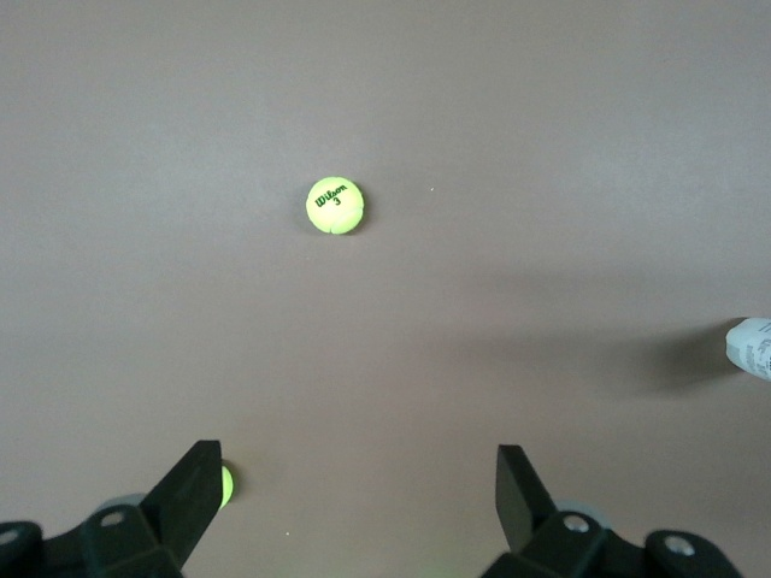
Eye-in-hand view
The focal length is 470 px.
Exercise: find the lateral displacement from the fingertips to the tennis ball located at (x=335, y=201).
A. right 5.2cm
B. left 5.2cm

B

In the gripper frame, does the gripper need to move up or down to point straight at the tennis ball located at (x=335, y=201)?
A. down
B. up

B

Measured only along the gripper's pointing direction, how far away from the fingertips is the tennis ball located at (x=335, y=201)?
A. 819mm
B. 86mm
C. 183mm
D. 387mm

D

